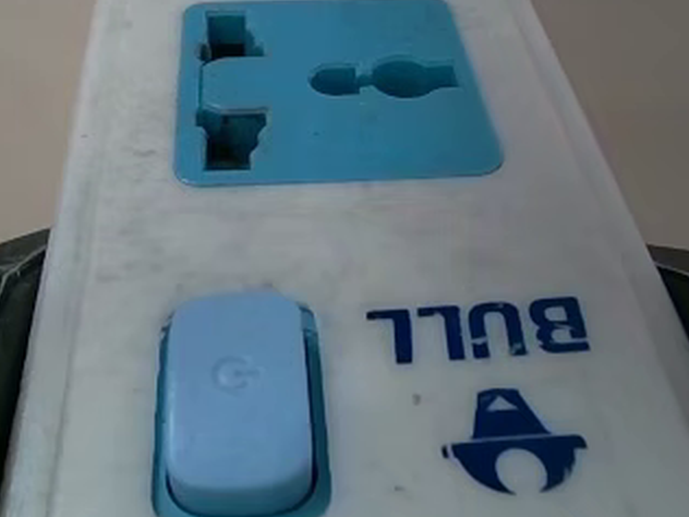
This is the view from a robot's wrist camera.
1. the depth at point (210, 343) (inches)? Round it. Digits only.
3
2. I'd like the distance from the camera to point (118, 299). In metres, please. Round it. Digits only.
0.07
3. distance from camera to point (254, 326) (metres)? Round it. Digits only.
0.07
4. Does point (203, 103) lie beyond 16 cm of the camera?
no
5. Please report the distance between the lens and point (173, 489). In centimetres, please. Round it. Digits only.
6
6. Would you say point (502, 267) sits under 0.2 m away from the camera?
yes
